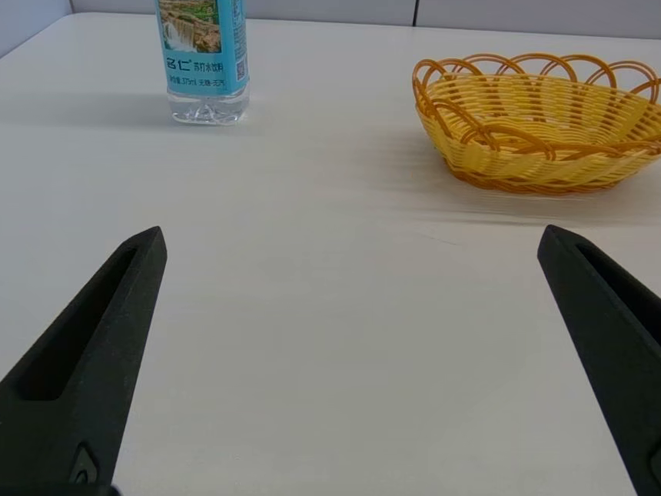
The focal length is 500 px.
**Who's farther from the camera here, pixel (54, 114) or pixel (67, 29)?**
Pixel (67, 29)

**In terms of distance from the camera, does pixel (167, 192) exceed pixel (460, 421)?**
Yes

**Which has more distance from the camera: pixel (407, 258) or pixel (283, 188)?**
Pixel (283, 188)

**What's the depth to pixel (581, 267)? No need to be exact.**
104 mm

